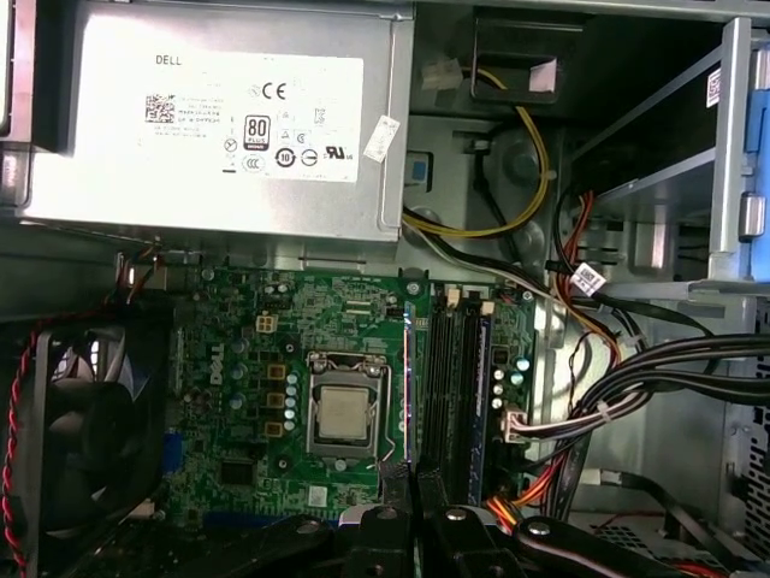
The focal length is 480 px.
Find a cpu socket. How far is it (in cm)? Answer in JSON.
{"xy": [349, 382], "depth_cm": 30.0}
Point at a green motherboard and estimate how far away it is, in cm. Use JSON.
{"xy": [297, 373], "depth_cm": 30.3}
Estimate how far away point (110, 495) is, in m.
0.216
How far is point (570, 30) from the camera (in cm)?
16.0
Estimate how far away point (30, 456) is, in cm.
16.2
